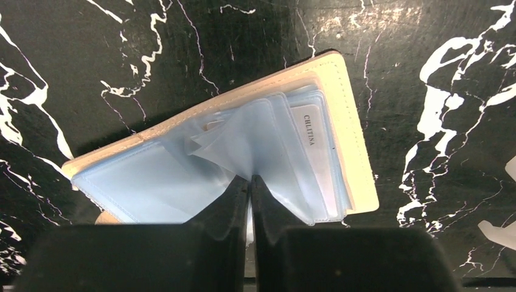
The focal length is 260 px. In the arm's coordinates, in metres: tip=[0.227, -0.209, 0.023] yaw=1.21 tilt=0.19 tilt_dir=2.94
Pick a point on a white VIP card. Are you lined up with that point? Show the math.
White VIP card: at (306, 114)
Going straight down, the gripper lands at: (249, 171)
Error right in the picture ≈ 0.027 m
Error up in the picture ≈ 0.045 m
Picture right, in the arm's axes = (cos(yaw), sin(yaw)) = (cos(1.21), sin(1.21)) = (0.353, 0.936)
Picture up, in the arm's axes = (-sin(yaw), cos(yaw)) = (-0.936, 0.353)
Move = error right * picture right + error up * picture up = 0.027 * (0.353, 0.936) + 0.045 * (-0.936, 0.353) = (-0.033, 0.041) m
Goal = tip + move = (0.227, -0.209) + (-0.033, 0.041) = (0.194, -0.168) m
Distance to move = sqrt((-0.033)^2 + 0.041^2) = 0.053 m
Lined up (within 0.02 m)? 0.053 >= 0.02, so no
